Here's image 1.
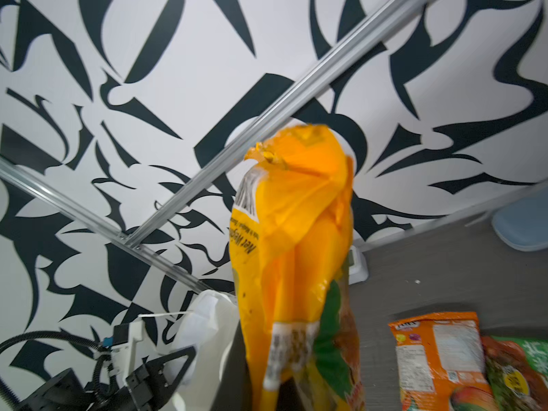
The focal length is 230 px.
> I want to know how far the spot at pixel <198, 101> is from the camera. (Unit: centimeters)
About 44.8 cm
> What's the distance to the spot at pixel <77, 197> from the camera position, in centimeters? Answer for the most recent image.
About 69.3 cm
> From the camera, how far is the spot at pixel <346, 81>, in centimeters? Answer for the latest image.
About 39.6 cm
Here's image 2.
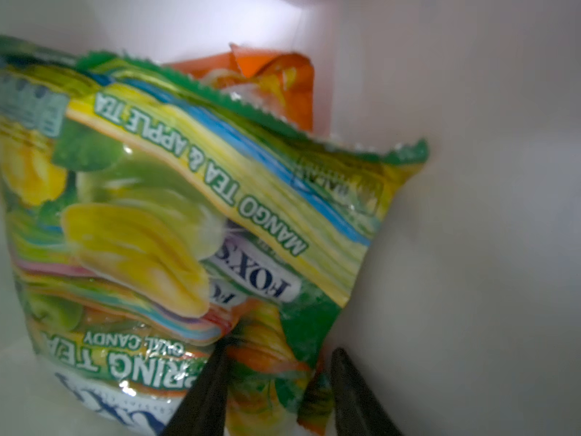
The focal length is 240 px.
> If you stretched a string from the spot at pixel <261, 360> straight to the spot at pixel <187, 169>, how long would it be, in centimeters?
About 6.3 cm
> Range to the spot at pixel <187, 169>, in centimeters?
About 6.3 cm
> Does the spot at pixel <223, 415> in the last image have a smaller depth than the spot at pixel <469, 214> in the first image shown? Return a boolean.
True
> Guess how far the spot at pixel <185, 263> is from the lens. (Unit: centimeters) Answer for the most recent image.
About 7.5 cm
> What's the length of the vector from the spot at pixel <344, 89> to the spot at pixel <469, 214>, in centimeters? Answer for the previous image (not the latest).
About 37.7 cm
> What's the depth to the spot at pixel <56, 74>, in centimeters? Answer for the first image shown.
About 44.9 cm
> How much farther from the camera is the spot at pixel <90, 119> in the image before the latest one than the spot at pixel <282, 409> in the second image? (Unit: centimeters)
42.0 cm
